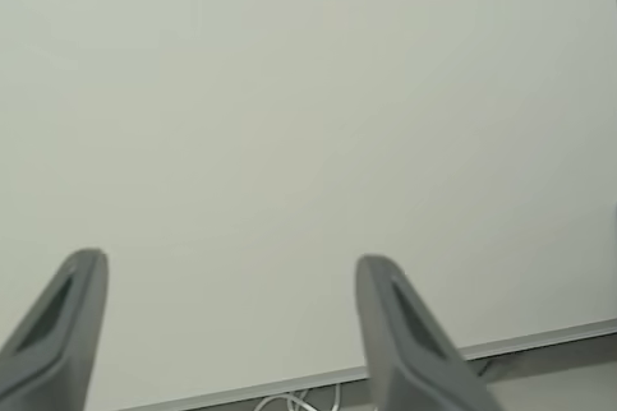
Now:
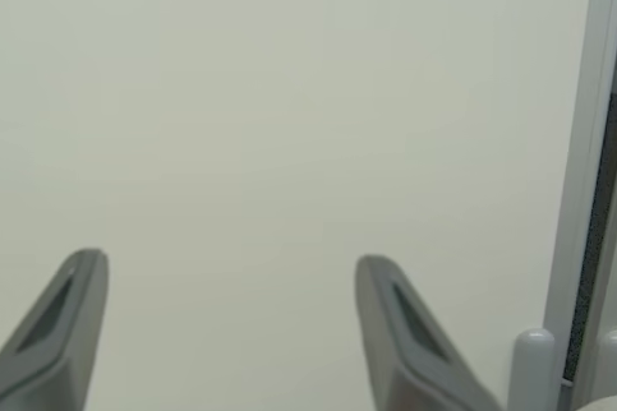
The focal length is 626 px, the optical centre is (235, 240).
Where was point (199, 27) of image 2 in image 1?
[258, 13]
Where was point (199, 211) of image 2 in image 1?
[298, 169]
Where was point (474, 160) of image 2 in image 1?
[532, 54]
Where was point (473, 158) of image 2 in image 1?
[531, 53]
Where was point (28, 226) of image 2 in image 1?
[160, 222]
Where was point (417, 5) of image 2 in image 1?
out of view
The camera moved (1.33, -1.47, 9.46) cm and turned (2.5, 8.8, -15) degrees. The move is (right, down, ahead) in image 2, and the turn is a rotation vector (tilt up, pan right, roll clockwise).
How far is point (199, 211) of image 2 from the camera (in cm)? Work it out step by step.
In image 1: (298, 169)
Lens distortion: small
Corrected for the turn = (298, 169) rotated by (-2.5, -8.8, 15) degrees = (215, 203)
Parallax in x = 215 − 199 = 16 px
Pixels from centre = 215 − 235 = -20 px
Depth = (focal length × move right − pixels from centre × move ahead) ÷ parallax = (626 × 1.33 − (-20) × 9.46) ÷ 16 = (832.58 − (-189.2)) ÷ 16 = 1021.78 ÷ 16 = 63.9 cm
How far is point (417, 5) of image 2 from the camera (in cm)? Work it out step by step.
In image 1: out of view, so can't triangulate
Estimated depth ≈ 54.9 cm
